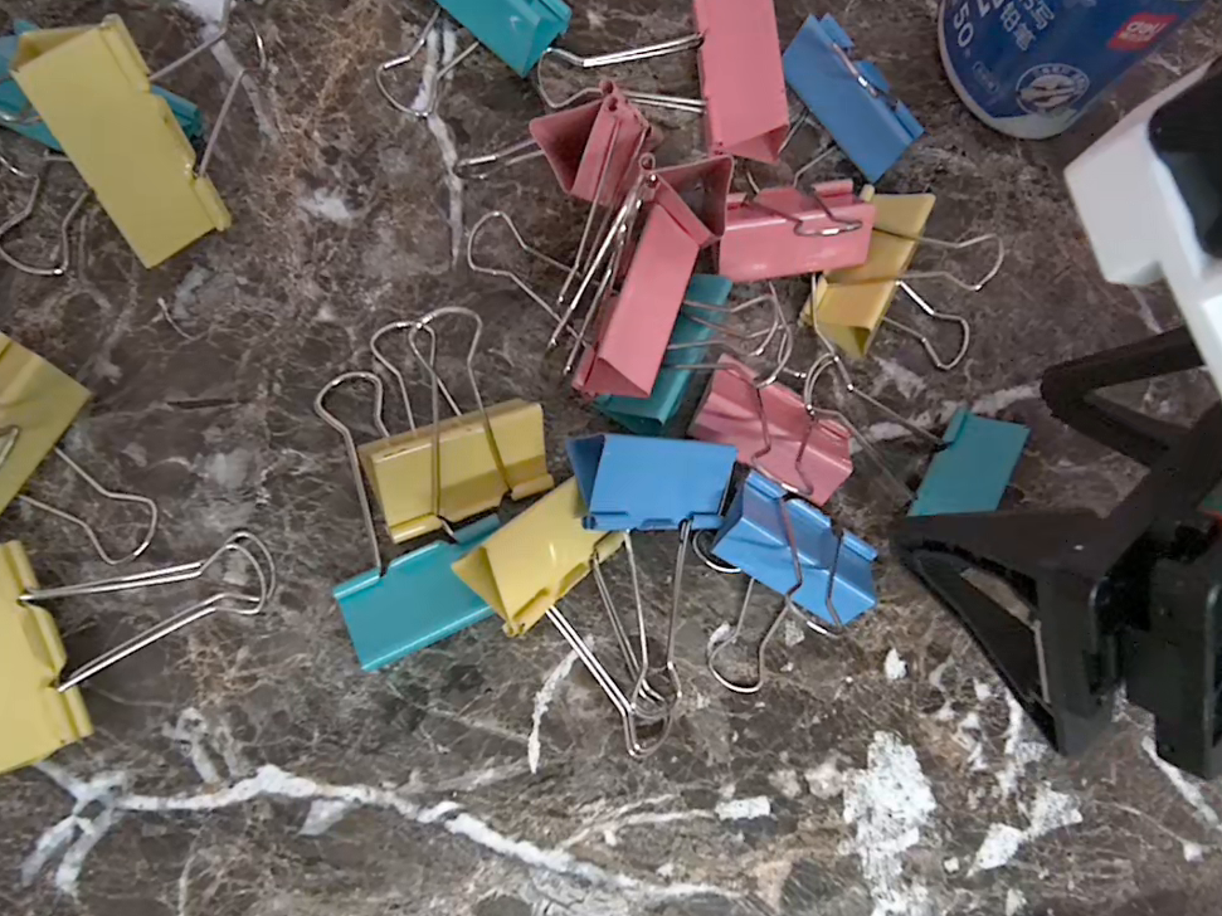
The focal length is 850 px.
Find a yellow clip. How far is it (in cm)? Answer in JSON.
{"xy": [79, 69], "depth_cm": 20.1}
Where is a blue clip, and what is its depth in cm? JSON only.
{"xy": [842, 86], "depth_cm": 28.4}
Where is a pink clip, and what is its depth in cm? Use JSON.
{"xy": [741, 74], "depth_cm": 27.6}
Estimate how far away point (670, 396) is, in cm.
25.4
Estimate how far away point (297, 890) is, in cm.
24.0
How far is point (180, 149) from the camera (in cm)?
22.3
